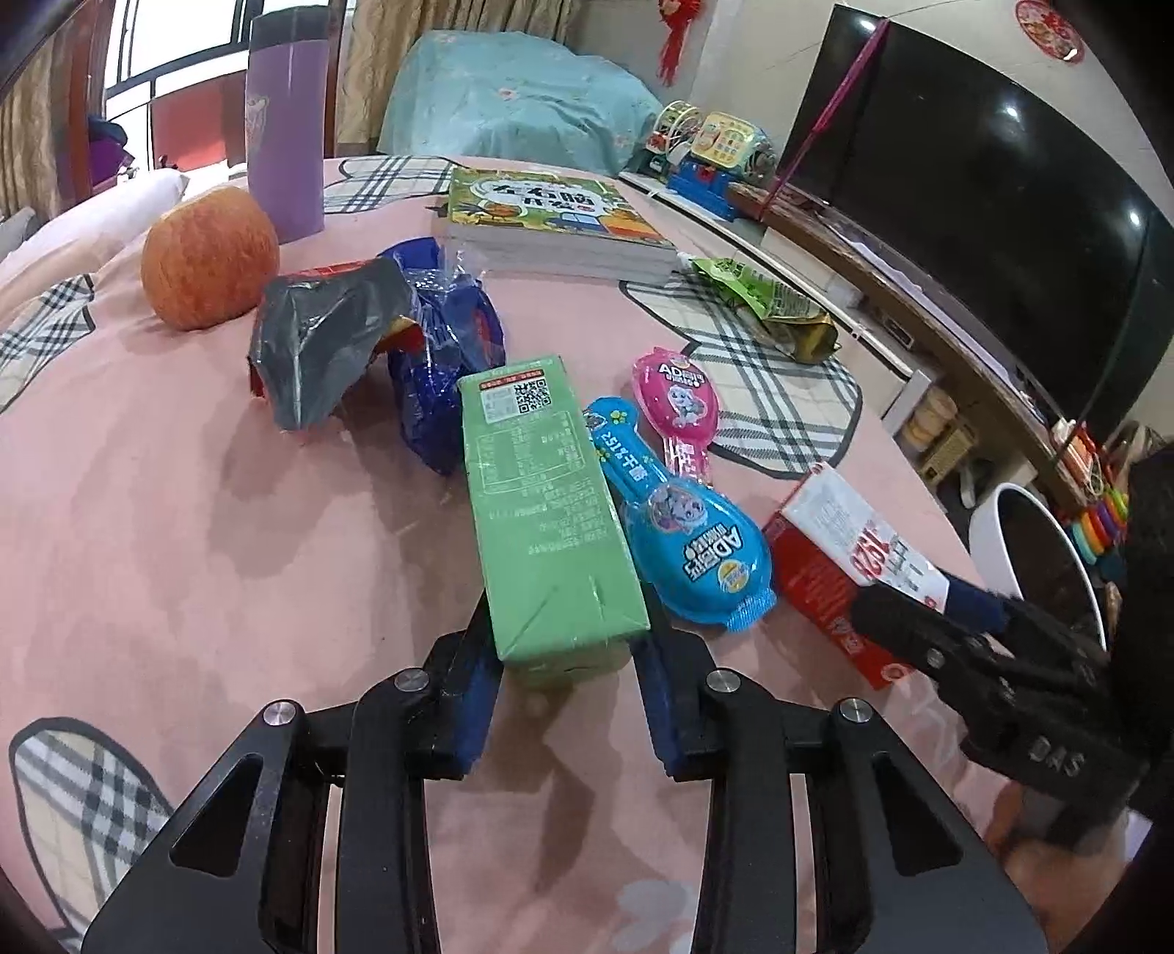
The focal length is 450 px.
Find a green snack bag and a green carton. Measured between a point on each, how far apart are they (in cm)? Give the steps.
Green snack bag: at (764, 298), depth ≈ 28.0 cm
Green carton: at (547, 507), depth ≈ 10.8 cm
Offset across the image ≈ 19.9 cm
Depth offset = 28.0 - 10.8 = 17.2 cm
Total distance = √(offset across the image² + depth offset²) = √(19.9² + 17.2²) = 26.3 cm
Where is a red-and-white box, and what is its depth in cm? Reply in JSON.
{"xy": [844, 566], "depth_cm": 13.2}
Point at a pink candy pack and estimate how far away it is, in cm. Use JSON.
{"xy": [677, 401], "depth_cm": 19.6}
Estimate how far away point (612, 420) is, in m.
0.177
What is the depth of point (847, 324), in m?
0.900
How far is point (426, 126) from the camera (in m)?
1.280
